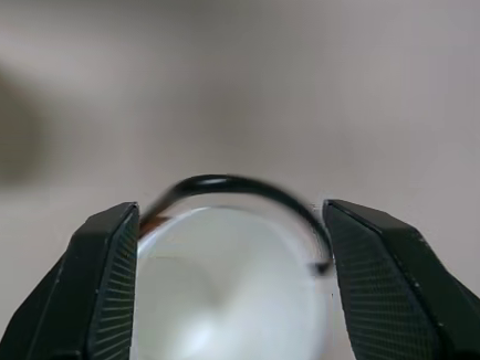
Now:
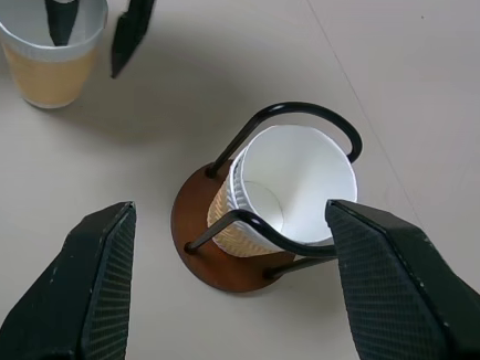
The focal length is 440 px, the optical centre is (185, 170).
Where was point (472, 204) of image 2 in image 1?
hidden
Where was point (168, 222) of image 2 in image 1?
hidden
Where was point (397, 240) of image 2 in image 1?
on the gripper
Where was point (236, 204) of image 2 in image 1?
hidden
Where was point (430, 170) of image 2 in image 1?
hidden
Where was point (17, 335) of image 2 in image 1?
on the gripper
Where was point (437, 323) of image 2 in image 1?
on the gripper
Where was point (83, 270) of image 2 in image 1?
on the gripper
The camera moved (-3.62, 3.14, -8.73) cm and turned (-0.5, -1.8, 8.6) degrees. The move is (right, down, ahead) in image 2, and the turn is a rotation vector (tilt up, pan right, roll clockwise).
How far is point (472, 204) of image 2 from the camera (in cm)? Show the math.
Same point in image 1: hidden, so can't triangulate
Depth ≈ 41.1 cm
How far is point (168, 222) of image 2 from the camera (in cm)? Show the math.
Same point in image 1: hidden, so can't triangulate
Depth ≈ 33.6 cm
